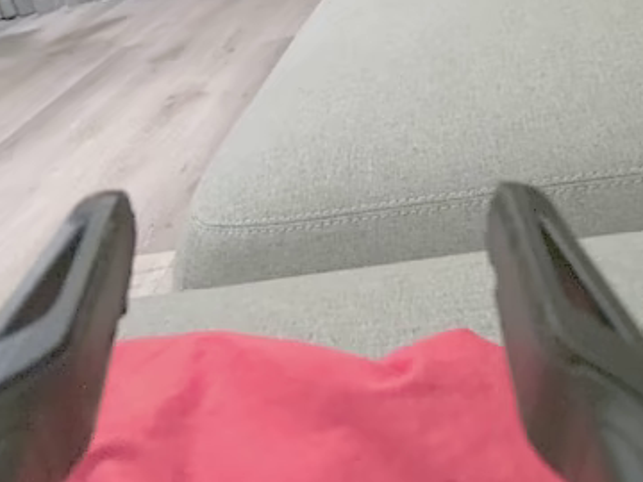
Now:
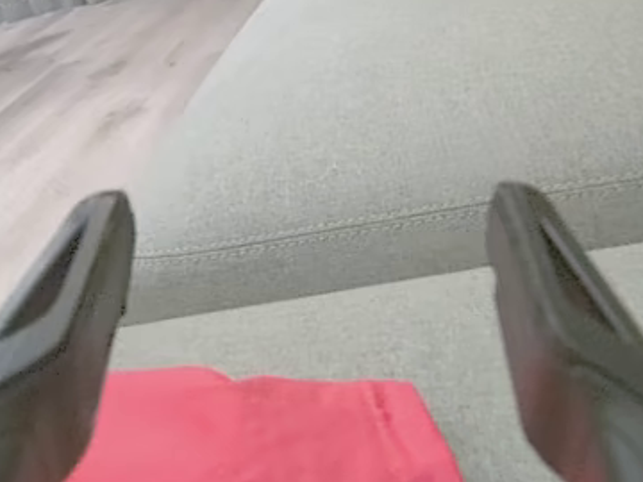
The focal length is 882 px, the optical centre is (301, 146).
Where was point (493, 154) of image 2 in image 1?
[571, 137]
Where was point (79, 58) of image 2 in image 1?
[139, 42]
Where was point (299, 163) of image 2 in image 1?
[380, 141]
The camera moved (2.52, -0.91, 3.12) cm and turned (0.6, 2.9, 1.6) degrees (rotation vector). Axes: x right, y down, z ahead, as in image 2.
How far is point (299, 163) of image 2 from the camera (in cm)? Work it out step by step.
Match in image 1: (380, 141)
Lens distortion: small
Corrected for the turn = (380, 141) rotated by (-0.6, -2.9, -1.6) degrees = (335, 149)
Parallax in x = 335 − 299 = 36 px
Pixels from centre = 335 − 301 = 34 px
Depth = (focal length × move right − pixels from centre × move ahead) ÷ parallax = (882 × 2.52 − 34 × 3.12) ÷ 36 = (2222.64 − 106.08) ÷ 36 = 2116.56 ÷ 36 = 58.8 cm
